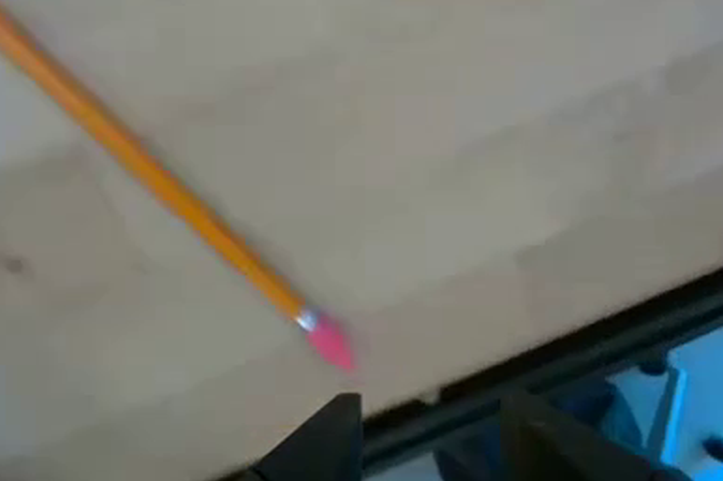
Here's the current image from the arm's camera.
gripper aim correction toward the orange pencil at (225, 244) ... 61 mm to the left / 8 mm up
